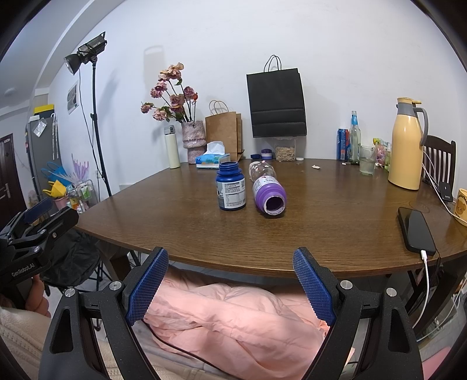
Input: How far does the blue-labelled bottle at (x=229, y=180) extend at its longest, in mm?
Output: 103mm
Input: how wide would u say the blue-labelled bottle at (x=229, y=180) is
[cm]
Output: 6cm
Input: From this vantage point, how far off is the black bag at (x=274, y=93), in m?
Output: 0.69m
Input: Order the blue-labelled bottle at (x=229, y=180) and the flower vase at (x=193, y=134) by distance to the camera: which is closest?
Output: the blue-labelled bottle
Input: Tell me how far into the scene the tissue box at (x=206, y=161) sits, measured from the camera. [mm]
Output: 792mm
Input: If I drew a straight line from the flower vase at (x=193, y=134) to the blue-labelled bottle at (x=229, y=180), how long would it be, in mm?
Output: 646mm
